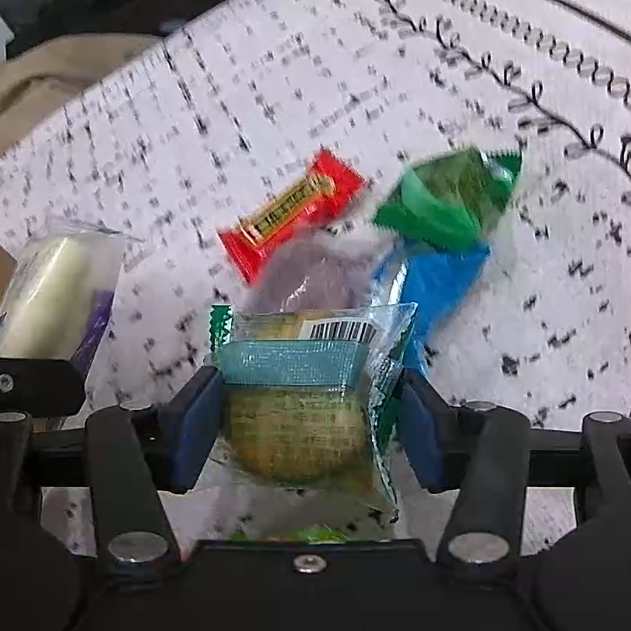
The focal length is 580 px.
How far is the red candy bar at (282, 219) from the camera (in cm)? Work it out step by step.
Actual size: about 6.9 cm
Opposite edges: (231, 261), (349, 166)
Apparent size = sqrt((349 - 231)^2 + (261 - 166)^2) = 151 px
Depth = focal length * actual size / apparent size = 580 * 6.9 / 151 = 26.5 cm
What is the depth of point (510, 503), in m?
0.06
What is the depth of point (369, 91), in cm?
31.9
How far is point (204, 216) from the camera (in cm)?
30.8
